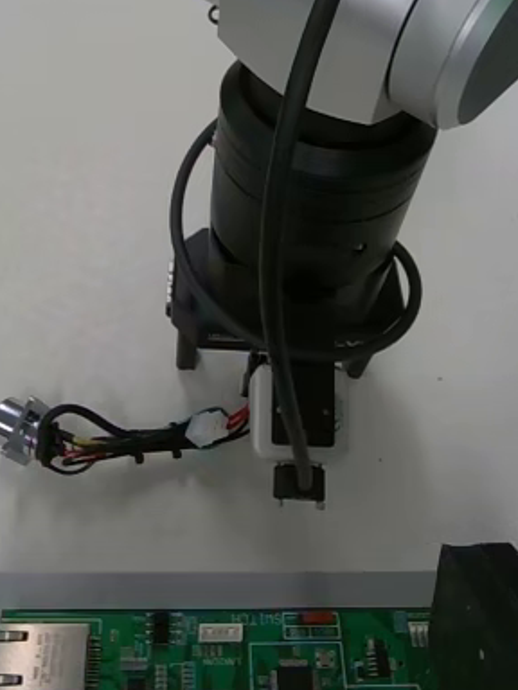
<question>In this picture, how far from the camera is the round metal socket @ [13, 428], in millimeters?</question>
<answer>Roughly 369 mm.</answer>
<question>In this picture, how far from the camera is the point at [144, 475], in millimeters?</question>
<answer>Roughly 401 mm.</answer>
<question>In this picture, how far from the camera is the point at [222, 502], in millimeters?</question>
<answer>Roughly 397 mm.</answer>
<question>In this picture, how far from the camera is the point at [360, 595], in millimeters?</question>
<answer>Roughly 217 mm.</answer>
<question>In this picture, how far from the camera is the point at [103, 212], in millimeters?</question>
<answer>Roughly 477 mm.</answer>
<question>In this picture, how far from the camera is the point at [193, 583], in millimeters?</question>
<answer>Roughly 214 mm.</answer>
